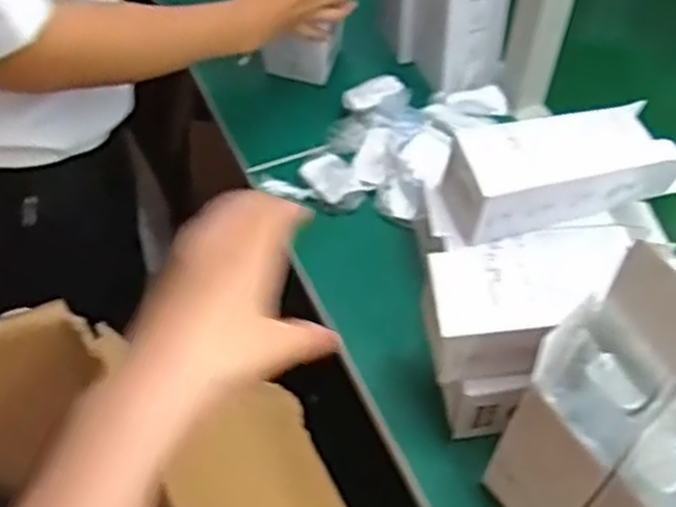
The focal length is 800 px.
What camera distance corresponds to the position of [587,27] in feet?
4.02

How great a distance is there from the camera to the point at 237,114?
36.17 inches

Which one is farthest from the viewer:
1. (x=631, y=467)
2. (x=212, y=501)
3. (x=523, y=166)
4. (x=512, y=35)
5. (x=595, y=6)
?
(x=595, y=6)

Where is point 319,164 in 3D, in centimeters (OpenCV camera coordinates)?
(-1.8, -9.0, 81.5)

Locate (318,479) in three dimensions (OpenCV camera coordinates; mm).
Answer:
(-15, 175, 626)

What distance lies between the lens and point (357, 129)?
0.84 metres

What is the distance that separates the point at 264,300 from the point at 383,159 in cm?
46.1

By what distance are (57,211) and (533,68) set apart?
23.33 inches

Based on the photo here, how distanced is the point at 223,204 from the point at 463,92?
0.53 m

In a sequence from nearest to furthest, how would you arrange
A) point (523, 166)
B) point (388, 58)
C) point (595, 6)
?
point (523, 166) → point (388, 58) → point (595, 6)

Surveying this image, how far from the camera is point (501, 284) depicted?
0.57 metres

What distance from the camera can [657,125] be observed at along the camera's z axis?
47.57 inches

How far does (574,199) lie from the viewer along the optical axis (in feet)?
2.19

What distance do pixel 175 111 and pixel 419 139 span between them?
0.72 metres

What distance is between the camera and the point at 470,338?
0.56 m

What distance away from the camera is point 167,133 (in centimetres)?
141.7

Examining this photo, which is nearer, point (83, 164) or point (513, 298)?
point (513, 298)

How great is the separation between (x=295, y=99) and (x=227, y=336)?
61.7 centimetres

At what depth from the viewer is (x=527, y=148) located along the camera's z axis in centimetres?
65.5

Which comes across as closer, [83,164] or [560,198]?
[560,198]

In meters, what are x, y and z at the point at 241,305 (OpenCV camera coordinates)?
(-0.043, 0.023, 0.362)

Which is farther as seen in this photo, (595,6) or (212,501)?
(595,6)

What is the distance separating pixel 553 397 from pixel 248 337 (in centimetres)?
23.6
